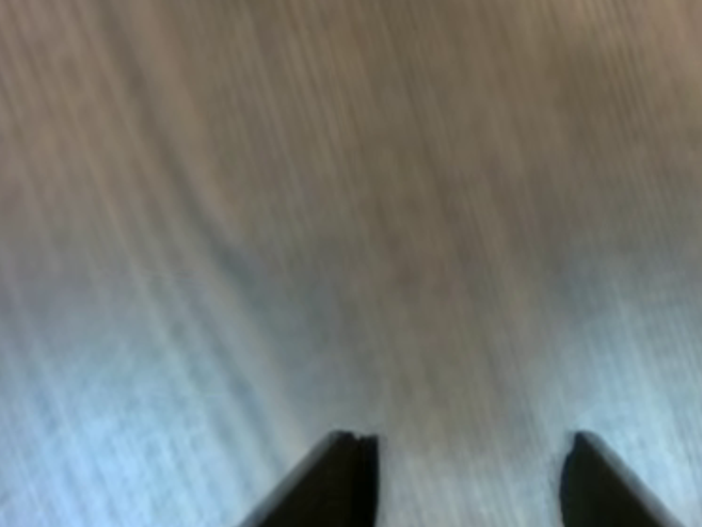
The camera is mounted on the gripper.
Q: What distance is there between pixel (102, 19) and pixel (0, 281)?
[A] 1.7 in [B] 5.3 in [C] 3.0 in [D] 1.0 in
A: [C]
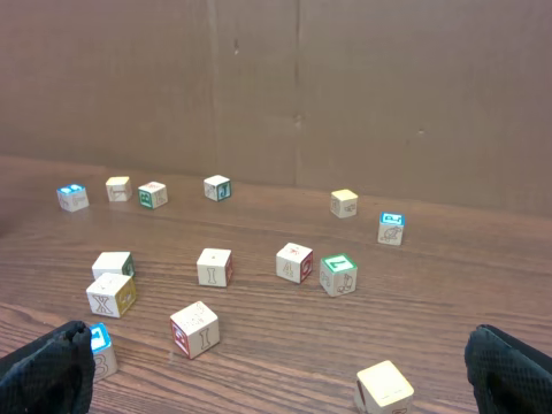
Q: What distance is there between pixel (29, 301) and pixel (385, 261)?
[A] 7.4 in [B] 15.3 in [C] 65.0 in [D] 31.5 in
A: [B]
